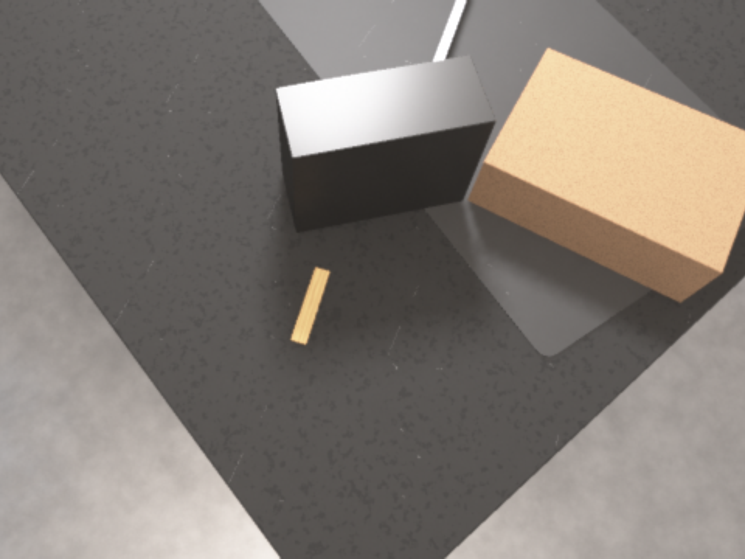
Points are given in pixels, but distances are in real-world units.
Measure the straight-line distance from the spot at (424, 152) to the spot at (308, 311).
Approximately 21cm
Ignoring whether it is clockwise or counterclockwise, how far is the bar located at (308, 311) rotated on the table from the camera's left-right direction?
Approximately 75 degrees
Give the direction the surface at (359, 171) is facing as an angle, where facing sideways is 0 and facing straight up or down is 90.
Approximately 0 degrees
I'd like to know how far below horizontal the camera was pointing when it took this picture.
Approximately 66 degrees
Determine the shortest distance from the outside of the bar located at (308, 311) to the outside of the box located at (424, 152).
Approximately 5cm
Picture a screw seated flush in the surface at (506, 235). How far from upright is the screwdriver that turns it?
Approximately 0 degrees
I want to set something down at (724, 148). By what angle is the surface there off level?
Approximately 0 degrees
